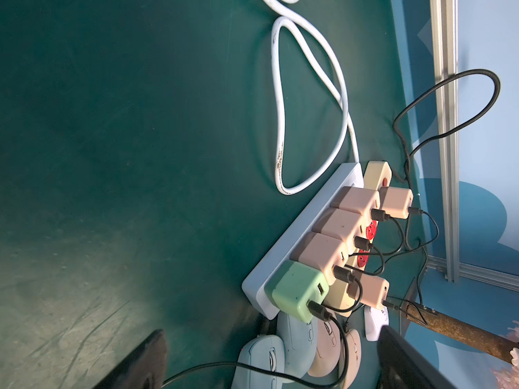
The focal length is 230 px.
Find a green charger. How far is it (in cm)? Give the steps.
Pixel: (294, 289)
Endpoints: (274, 275), (321, 303)
Apparent size = sqrt((321 - 274)^2 + (303 - 275)^2) = 55 px
Real size: about 4.7 cm
Depth = focal length * real size / apparent size = 230 * 4.7 / 55 = 19.7 cm
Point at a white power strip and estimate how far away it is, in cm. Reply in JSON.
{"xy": [303, 219], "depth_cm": 26.6}
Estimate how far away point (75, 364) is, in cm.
14.6
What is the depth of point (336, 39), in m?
0.29
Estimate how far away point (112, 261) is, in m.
0.15
